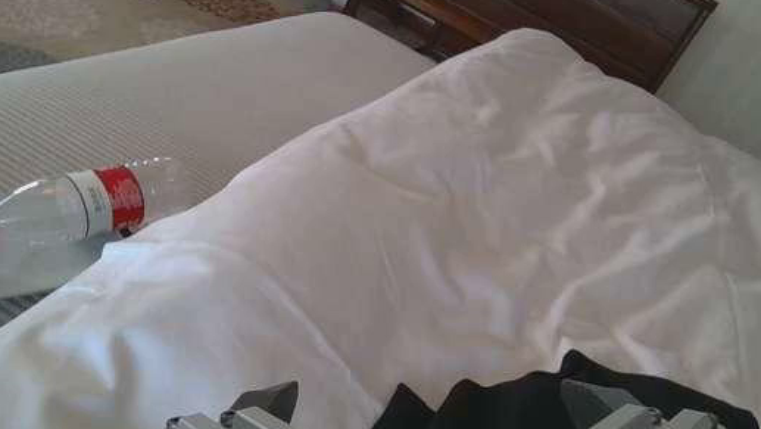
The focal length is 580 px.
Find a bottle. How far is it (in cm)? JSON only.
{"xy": [84, 204], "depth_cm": 53.3}
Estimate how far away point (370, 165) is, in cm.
51.2
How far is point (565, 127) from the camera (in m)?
0.939
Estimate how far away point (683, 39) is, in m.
2.655
